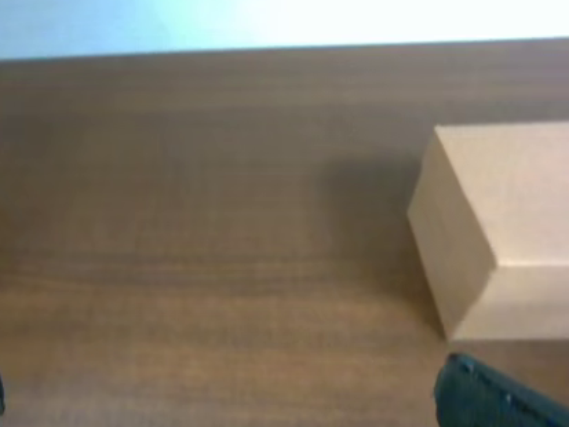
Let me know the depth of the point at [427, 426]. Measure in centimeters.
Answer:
32 cm.
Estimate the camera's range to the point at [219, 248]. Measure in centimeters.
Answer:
41 cm.
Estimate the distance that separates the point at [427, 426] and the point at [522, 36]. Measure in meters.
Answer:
0.58 m.
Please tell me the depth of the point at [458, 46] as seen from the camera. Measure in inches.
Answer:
26 in.
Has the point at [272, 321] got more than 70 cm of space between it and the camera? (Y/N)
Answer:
N.
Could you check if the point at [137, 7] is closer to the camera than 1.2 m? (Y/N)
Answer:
Y.
